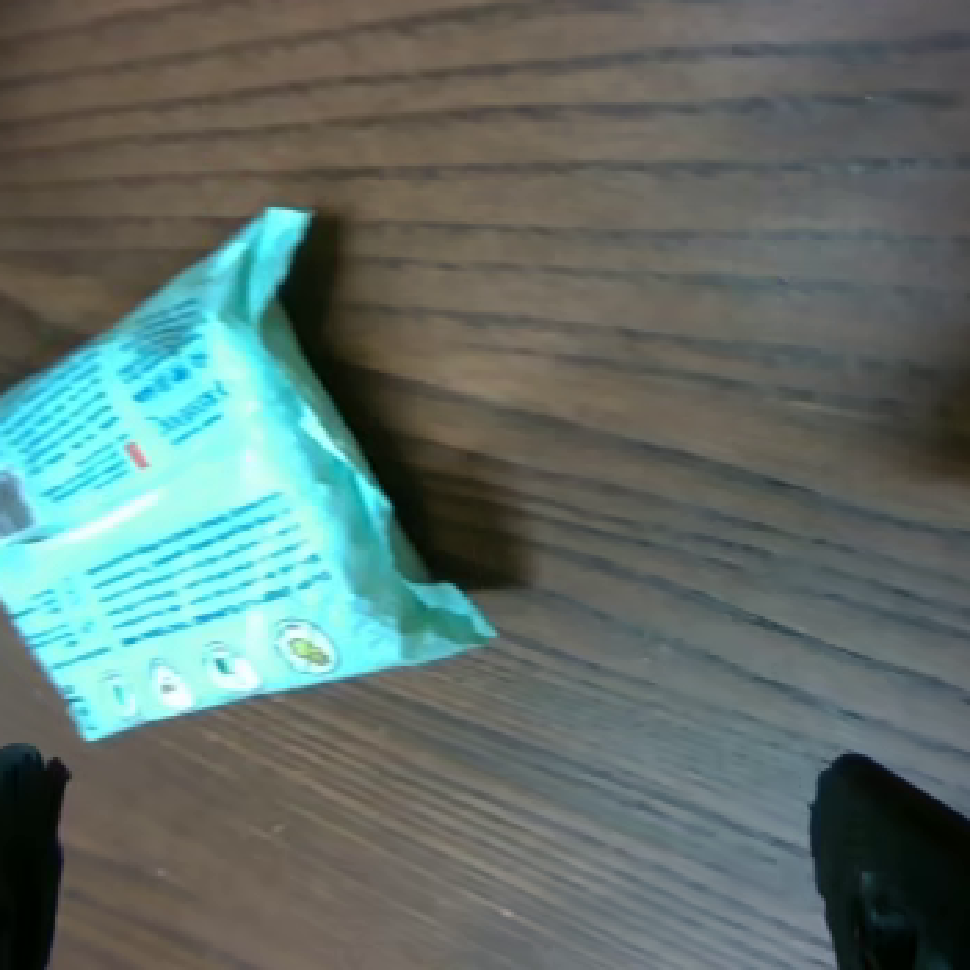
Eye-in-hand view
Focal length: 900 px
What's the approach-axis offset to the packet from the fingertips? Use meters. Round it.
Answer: 0.07
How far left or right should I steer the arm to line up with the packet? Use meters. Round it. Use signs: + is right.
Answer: -0.05
